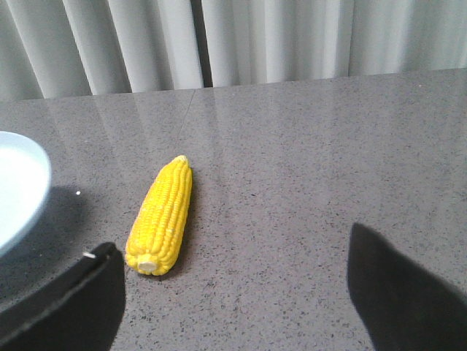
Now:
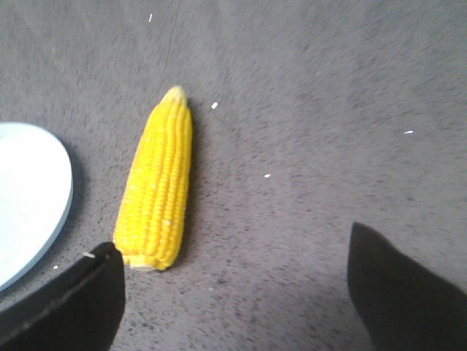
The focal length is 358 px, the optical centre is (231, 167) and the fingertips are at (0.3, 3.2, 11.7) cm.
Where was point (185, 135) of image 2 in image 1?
[187, 181]
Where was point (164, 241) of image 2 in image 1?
[166, 243]
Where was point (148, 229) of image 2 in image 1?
[155, 233]
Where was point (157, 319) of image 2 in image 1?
[154, 313]
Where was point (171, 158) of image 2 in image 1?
[175, 192]
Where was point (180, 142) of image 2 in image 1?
[183, 185]
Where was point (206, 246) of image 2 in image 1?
[199, 261]
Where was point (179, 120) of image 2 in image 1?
[183, 171]
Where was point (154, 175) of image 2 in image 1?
[162, 201]
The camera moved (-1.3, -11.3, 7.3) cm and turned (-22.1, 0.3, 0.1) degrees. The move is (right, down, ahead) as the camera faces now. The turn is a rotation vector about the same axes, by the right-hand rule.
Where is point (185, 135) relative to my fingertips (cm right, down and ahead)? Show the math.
In image 1: (187, 181)
Lens distortion: small
Corrected for the turn = (187, 181) rotated by (22.1, -0.3, -0.1) degrees = (182, 38)
Disparity in y = 38 − 135 = -97 px
Pixels from centre = 38 − 167 = -129 px
Depth = (focal length × move down − pixels from centre × move ahead) ÷ disparity = (358 × (-11.3) − (-129) × 7.3) ÷ (-97) = (-4045.4 − (-941.7)) ÷ (-97) = -3103.7 ÷ (-97) = 32.0 cm
Right of the camera = (x − centre x) × depth ÷ focal length = (185 − 231) × 32.0 ÷ 358 = -4.1 cm
Down from the camera = (y − centre y) × depth ÷ focal length = (135 − 167) × 32.0 ÷ 358 = -2.9 cm
From the fingertips = (right, down, depth) − fingertips = (-4.1, -2.9, 32.0) − (0.3, 3.2, 11.7) = (-4.4, -6.1, 20.3) cm
If I closed now, would that point be between the fingertips? no
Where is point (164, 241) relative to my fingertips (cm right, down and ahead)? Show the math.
In image 1: (166, 243)
Lens distortion: small
Corrected for the turn = (166, 243) rotated by (22.1, -0.3, -0.1) degrees = (164, 103)
Disparity in y = 103 − 241 = -138 px
Pixels from centre = 103 − 167 = -64 px
Depth = (focal length × move down − pixels from centre × move ahead) ÷ disparity = (358 × (-11.3) − (-64) × 7.3) ÷ (-138) = (-4045.4 − (-467.2)) ÷ (-138) = -3578.2 ÷ (-138) = 25.9 cm
Right of the camera = (x − centre x) × depth ÷ focal length = (164 − 231) × 25.9 ÷ 358 = -4.8 cm
Down from the camera = (y − centre y) × depth ÷ focal length = (241 − 167) × 25.9 ÷ 358 = 5.4 cm
From the fingertips = (right, down, depth) − fingertips = (-4.8, 5.4, 25.9) − (0.3, 3.2, 11.7) = (-5.1, 2.2, 14.2) cm
If I closed now, would that point be between the fingertips? no
